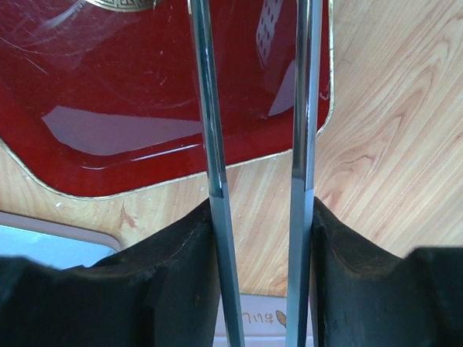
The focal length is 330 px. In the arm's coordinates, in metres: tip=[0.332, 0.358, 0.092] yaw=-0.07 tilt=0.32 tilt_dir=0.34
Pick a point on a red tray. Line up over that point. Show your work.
Red tray: at (75, 75)
Where the gripper would land: (265, 199)
Offset right in the picture ≈ -0.076 m
Offset up in the picture ≈ 0.036 m
Picture right, in the arm's axes = (cos(yaw), sin(yaw)) = (cos(-0.07), sin(-0.07)) = (0.998, -0.070)
Picture up, in the arm's axes = (-sin(yaw), cos(yaw)) = (0.070, 0.998)
Move = offset right · picture right + offset up · picture up = -0.076 · (0.998, -0.070) + 0.036 · (0.070, 0.998) = (-0.073, 0.041) m
New position = tip + move = (0.332, 0.358) + (-0.073, 0.041) = (0.259, 0.399) m
Length of the move = √((-0.073)² + 0.041²) = 0.084 m
Lined up before moving (within 0.02 m)? 0.084 ≥ 0.02, so no
